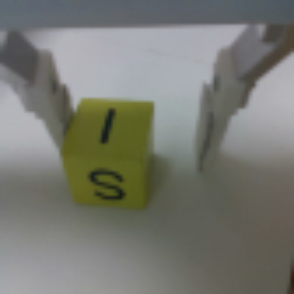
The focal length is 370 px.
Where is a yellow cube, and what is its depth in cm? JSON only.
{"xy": [106, 152], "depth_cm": 14.5}
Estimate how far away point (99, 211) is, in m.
0.17
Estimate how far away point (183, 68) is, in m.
0.24
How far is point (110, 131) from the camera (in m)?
0.15
